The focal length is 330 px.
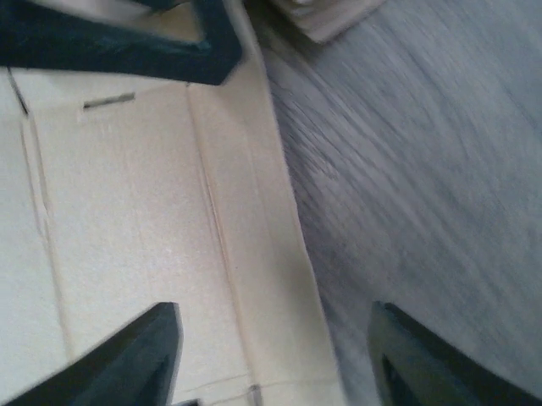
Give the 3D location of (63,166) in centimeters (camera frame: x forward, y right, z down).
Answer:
(18.7, -11.8, -2.1)

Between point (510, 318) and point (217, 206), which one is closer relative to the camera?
point (217, 206)

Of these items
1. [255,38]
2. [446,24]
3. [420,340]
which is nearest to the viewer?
[420,340]

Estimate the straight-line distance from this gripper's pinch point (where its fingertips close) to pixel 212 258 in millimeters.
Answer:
104

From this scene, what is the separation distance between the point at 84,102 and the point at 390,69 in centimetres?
19.8

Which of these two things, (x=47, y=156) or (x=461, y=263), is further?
(x=461, y=263)

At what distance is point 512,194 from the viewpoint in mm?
229

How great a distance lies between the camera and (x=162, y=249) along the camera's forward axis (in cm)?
19.0

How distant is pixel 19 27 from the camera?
64mm

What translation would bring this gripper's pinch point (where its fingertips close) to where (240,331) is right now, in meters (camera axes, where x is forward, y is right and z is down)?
(0.096, -0.019, 0.040)

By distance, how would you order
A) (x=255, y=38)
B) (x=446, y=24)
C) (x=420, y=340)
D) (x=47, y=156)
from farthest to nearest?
(x=446, y=24), (x=255, y=38), (x=47, y=156), (x=420, y=340)

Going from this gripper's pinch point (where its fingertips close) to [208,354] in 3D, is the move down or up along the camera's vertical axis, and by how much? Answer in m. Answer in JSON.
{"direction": "down", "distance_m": 0.052}

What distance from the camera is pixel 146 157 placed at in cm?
19.5

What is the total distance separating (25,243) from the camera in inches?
7.06

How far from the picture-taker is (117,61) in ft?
0.264

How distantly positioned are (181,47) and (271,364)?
0.558 ft

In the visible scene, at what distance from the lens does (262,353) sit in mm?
190

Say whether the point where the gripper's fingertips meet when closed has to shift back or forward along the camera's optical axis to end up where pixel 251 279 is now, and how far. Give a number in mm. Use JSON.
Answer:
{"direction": "forward", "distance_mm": 98}

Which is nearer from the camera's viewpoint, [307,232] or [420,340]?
[420,340]

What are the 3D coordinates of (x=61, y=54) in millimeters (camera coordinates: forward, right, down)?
(72, -46, -33)

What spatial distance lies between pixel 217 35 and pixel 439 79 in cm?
19.7

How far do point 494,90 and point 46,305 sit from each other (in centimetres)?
32.2

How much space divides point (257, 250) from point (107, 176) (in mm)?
97

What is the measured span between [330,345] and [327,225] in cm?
7.2

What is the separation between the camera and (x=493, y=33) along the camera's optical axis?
24.3 cm

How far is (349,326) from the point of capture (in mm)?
201

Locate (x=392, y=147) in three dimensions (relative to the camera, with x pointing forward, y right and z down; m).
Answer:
(0.219, 0.082, -0.037)
